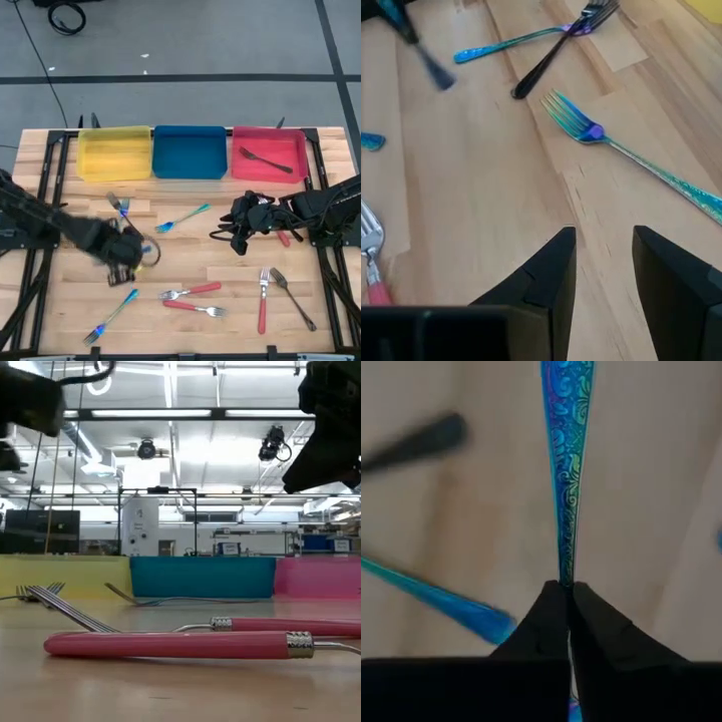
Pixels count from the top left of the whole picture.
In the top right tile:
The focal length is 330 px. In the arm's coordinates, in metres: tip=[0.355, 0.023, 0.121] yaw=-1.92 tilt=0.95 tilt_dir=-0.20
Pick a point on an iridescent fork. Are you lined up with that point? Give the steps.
Iridescent fork: pixel (649, 168)
Where the gripper would land, going straight down: (631, 315)
Error right in the image ≈ 0.024 m
Error up in the image ≈ 0.112 m
Image right, in the arm's axes = (cos(yaw), sin(yaw)) = (cos(-1.92), sin(-1.92)) = (-0.342, -0.940)
Image up, in the arm's axes = (-sin(yaw), cos(yaw)) = (0.940, -0.342)
Move = error right · image right + error up · image up = 0.024 · (-0.342, -0.940) + 0.112 · (0.940, -0.342) = (0.097, -0.061) m
Target = tip + move = (0.355, 0.023) + (0.097, -0.061) = (0.452, -0.038) m
Length of the move = √(0.097² + (-0.061)²) = 0.115 m
Lined up (within 0.02 m)? 0.115 ≥ 0.02, so no
